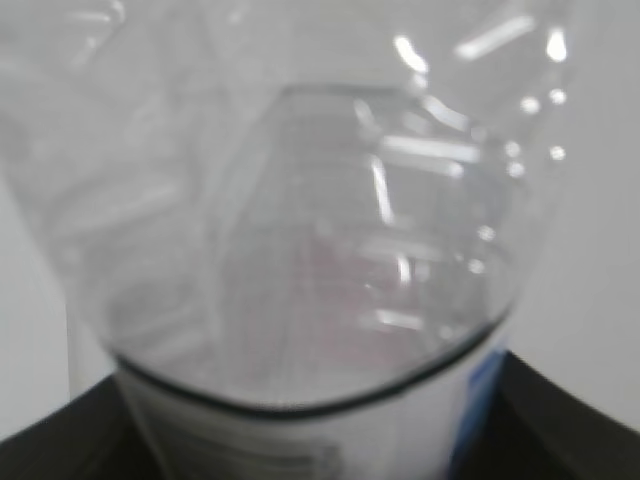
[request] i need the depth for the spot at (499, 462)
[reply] 7.6 centimeters.
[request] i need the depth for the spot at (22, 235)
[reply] 27.6 centimeters.
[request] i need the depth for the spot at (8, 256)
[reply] 27.5 centimeters.
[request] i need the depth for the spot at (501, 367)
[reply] 8.8 centimeters.
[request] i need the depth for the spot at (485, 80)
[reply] 30.6 centimeters.
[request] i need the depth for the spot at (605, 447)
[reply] 6.4 centimeters.
